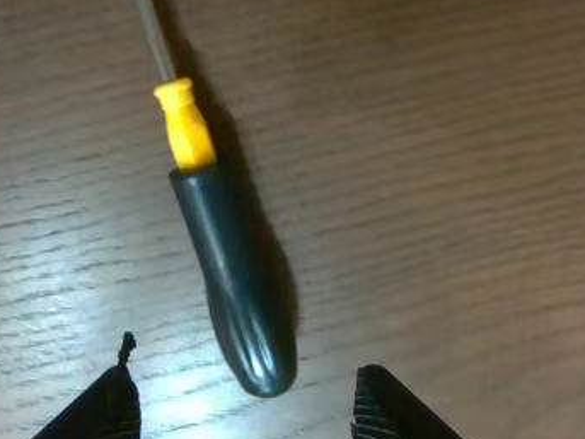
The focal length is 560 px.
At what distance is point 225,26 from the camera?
0.492 ft

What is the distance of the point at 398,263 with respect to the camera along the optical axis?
179 millimetres

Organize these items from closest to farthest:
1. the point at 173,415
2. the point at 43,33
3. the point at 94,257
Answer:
the point at 43,33
the point at 94,257
the point at 173,415

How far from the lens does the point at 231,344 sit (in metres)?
0.163

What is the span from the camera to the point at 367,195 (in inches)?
6.70

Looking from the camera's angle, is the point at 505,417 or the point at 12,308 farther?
the point at 505,417

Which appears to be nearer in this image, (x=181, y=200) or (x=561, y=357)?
(x=181, y=200)

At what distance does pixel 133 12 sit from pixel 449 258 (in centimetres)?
12.0

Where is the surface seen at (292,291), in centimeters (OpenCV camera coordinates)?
(0.0, 2.3, 17.9)

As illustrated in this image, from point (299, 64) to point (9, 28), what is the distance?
8.1 centimetres

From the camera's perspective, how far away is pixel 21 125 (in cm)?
15.4

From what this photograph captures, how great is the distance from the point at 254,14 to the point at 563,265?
124 mm

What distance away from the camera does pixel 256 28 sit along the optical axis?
151 mm

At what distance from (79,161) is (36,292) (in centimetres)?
4.7

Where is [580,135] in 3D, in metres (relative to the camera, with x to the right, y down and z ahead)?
(0.084, -0.025, 0.169)

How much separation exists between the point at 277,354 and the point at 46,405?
8.8 centimetres

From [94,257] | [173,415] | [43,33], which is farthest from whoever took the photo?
[173,415]

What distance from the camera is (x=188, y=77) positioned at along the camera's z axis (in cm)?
15.4

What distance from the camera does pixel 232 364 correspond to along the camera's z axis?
6.57 inches

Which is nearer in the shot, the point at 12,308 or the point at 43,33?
the point at 43,33

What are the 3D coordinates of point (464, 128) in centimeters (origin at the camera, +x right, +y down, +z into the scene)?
(5.0, -2.6, 16.6)

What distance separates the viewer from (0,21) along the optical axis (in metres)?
0.144

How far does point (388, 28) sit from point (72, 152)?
9.7cm
